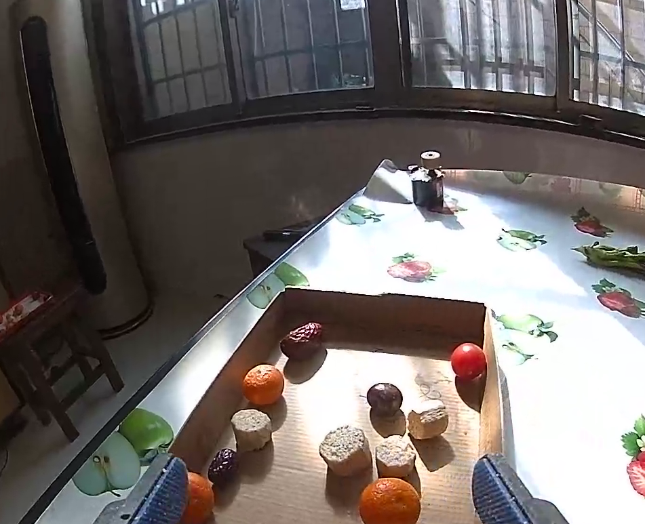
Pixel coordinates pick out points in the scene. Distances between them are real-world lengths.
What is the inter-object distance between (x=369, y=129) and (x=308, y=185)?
333 mm

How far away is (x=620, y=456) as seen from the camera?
225 mm

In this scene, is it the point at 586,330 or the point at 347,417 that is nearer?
the point at 347,417

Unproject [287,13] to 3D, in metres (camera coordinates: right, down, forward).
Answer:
(-0.145, -1.058, 1.524)

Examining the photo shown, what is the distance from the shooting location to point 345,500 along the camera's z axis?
0.757 feet

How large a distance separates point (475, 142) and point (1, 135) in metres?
1.87

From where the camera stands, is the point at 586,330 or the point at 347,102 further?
the point at 347,102

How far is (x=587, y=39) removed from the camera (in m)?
1.07

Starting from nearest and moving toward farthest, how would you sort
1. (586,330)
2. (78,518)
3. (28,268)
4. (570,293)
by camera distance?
1. (78,518)
2. (586,330)
3. (570,293)
4. (28,268)

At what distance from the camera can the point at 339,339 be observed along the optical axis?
0.39m

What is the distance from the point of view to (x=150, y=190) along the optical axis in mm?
1899

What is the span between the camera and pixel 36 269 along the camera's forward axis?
1590 millimetres

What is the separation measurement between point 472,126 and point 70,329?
5.628ft

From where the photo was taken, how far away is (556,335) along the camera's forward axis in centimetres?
36.5

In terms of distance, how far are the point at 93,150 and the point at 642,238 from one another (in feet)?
6.47

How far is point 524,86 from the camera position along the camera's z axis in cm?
126.7

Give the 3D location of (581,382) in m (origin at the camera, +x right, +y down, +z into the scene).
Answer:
(0.226, 0.095, 0.301)

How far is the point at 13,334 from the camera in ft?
3.53

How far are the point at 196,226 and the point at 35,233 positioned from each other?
772 millimetres

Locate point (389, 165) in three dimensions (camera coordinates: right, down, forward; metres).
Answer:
(0.132, -0.197, 0.820)

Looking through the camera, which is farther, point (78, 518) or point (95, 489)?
point (95, 489)

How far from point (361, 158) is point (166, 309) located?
4.094ft

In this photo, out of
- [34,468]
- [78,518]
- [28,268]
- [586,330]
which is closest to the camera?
[78,518]
